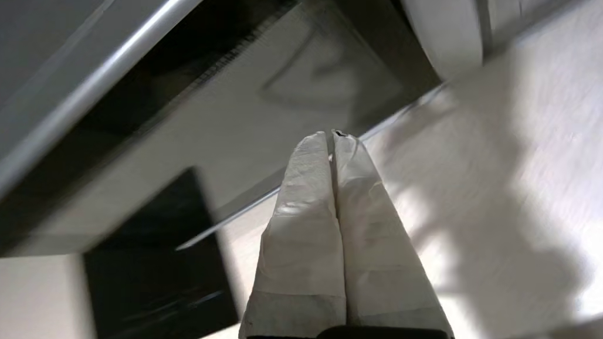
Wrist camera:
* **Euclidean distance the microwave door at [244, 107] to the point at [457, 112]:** 21.3 centimeters.
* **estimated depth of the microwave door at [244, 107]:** 23.7 centimeters.
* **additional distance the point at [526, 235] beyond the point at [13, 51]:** 8.5 centimeters.
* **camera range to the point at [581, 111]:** 30.1 centimeters.
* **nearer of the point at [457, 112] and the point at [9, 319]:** The point at [457, 112].
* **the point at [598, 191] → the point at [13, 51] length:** 42.4 centimeters.
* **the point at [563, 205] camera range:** 30.1 centimeters.
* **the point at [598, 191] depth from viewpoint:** 29.1 centimeters.
